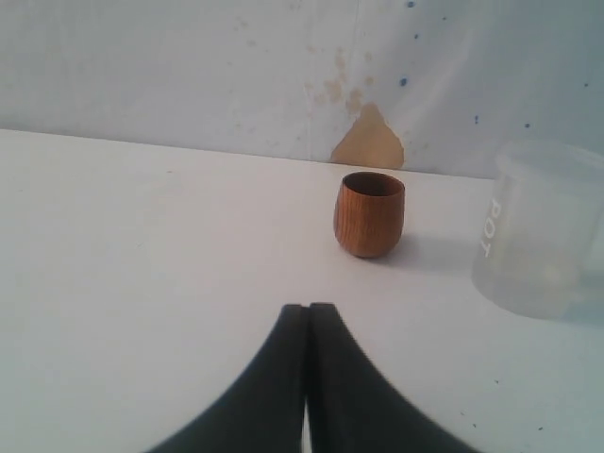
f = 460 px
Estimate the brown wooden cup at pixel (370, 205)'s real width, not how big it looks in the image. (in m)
0.072 m.

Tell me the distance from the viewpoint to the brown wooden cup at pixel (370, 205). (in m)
0.462 m.

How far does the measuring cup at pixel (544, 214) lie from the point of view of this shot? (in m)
0.386 m.

